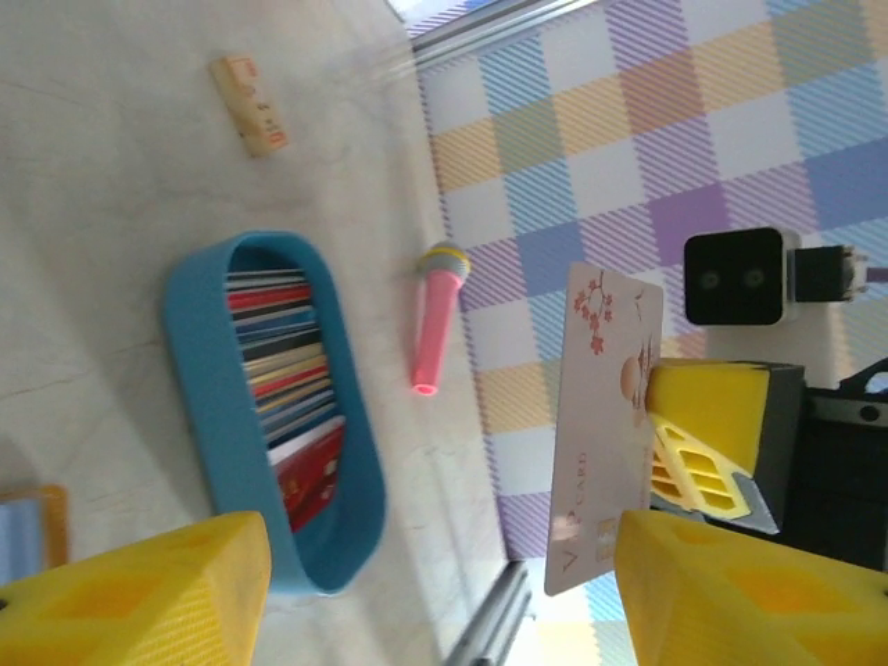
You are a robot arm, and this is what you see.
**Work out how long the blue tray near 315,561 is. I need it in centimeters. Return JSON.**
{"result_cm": 18.3}

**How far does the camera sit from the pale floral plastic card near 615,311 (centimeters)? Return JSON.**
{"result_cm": 15.2}

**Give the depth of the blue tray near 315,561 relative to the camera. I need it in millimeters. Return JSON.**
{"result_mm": 310}

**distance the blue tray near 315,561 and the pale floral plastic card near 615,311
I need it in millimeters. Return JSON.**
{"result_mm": 240}

